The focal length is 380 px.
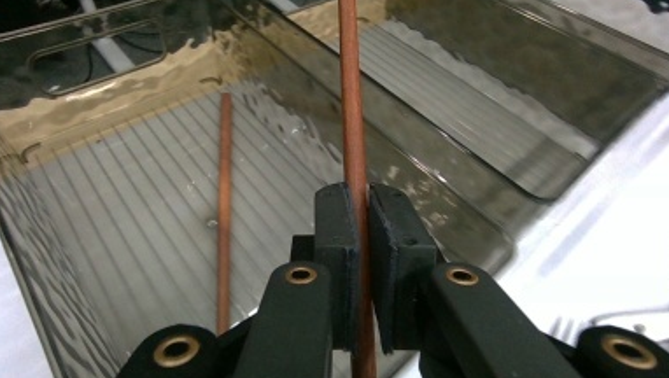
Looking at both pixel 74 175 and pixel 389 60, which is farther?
pixel 389 60

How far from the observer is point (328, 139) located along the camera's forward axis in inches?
8.97

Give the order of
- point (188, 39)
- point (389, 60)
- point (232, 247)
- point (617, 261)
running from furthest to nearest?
point (389, 60) > point (188, 39) > point (617, 261) > point (232, 247)

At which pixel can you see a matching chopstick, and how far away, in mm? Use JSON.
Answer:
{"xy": [223, 217], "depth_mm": 230}

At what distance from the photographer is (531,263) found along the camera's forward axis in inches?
9.37

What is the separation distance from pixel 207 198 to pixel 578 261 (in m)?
0.24

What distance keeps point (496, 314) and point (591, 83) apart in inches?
11.16

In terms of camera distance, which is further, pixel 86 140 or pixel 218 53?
pixel 218 53

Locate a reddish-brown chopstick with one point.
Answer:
[351, 112]

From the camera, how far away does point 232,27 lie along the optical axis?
26.2 cm

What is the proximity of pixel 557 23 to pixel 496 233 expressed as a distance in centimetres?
21.0

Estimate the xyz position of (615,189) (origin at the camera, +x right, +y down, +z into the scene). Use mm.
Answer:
(206, 1, 282)

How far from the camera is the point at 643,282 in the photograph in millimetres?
238

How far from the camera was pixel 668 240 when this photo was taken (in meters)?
0.26

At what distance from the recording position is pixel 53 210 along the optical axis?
22.6 cm

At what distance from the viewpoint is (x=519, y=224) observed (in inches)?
7.25

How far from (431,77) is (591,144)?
0.14 metres

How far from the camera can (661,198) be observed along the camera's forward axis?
0.925 ft

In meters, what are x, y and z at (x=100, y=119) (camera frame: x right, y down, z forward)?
(-0.168, -0.050, 0.267)
